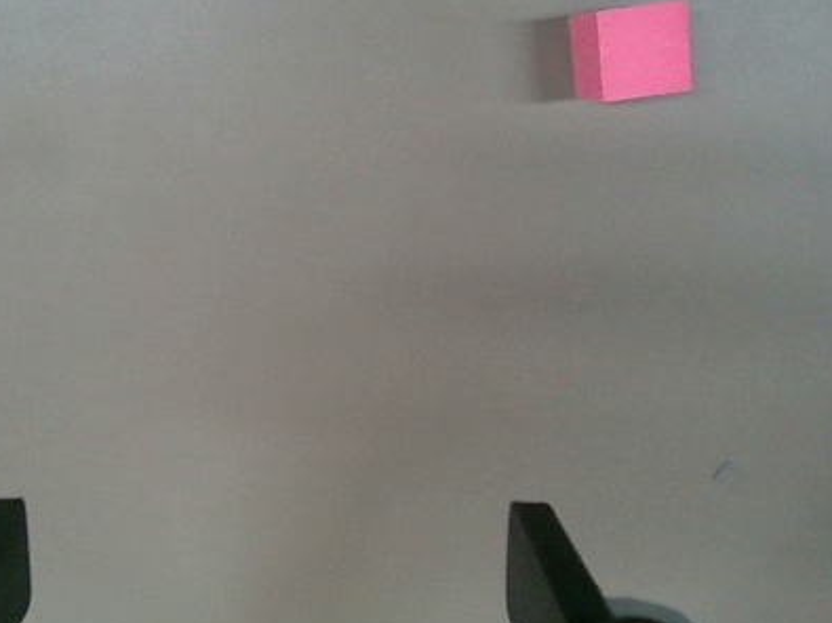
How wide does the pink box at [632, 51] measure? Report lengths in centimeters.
7.4

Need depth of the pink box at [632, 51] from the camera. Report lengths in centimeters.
53.2

